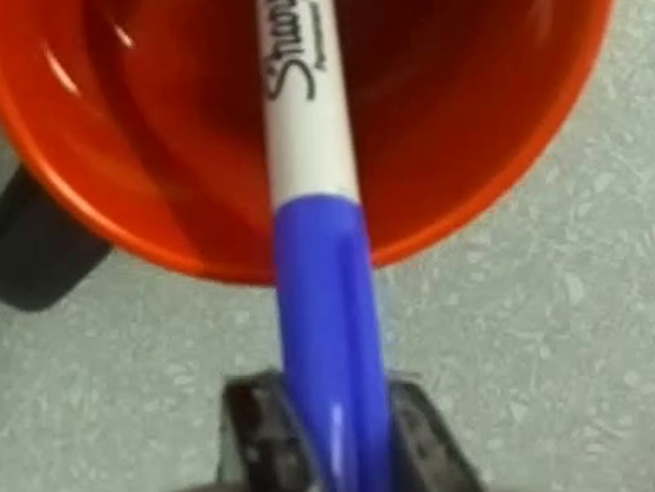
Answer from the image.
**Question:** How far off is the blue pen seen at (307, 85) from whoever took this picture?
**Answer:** about 7.3 inches

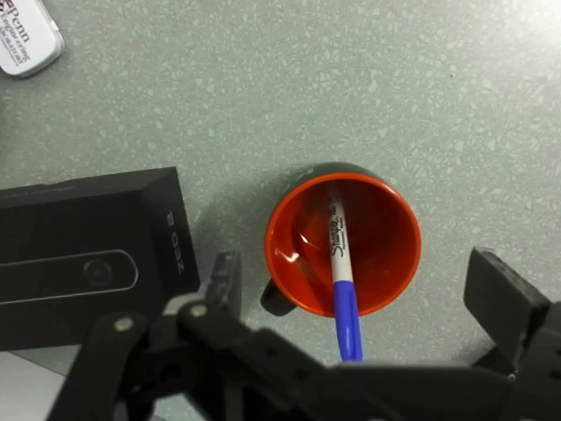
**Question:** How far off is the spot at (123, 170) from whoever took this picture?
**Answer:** about 13.1 inches

